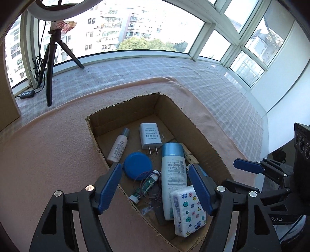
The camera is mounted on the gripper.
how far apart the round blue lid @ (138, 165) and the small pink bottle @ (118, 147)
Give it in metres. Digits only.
0.044
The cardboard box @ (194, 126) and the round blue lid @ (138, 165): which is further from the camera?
cardboard box
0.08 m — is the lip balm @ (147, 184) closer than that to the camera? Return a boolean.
false
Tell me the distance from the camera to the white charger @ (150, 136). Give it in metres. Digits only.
0.220
